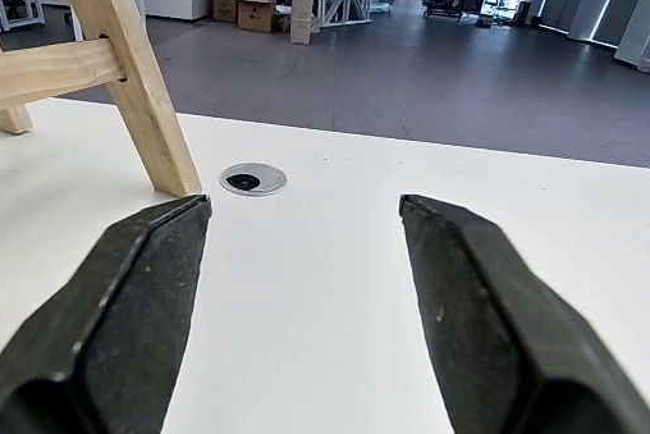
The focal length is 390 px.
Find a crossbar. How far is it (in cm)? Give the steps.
Pixel: (21, 76)
Edges: (21, 50), (32, 101)
Apparent span = sqrt((32 - 21)**2 + (101 - 50)**2) = 52 px
Real span ~ 2.5 cm
Depth = focal length * real span / apparent span = 390 * 2.5 / 52 = 18.8 cm
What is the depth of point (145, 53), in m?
0.250
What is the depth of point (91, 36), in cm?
24.8
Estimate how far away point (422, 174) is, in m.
0.374
